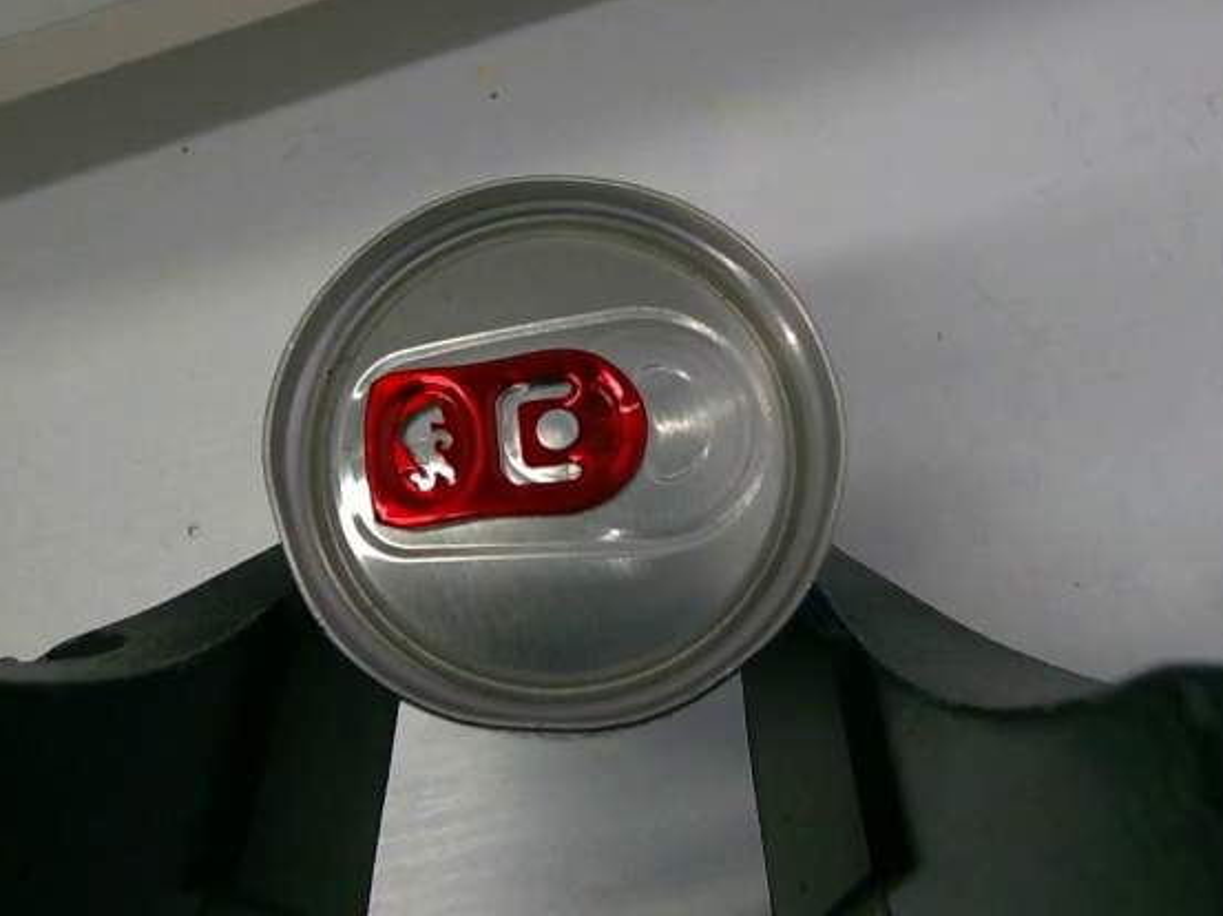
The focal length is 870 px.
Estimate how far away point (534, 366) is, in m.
0.083
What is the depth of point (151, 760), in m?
0.061
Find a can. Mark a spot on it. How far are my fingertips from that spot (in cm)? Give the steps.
Where the fingertips would meet: at (581, 493), depth ≈ 14.9 cm
Can: at (558, 434), depth ≈ 8.3 cm
Ahead = object depth - fingertip depth = 8.3 - 14.9 = -6.6 cm
Right of the fingertips ≈ 0.0 cm
Down from the fingertips ≈ -1.3 cm
Distance = √(ahead² + right² + down²) = √((-6.6)² + 0.0² + (-1.3)²) = 6.7 cm
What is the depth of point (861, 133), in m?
0.245
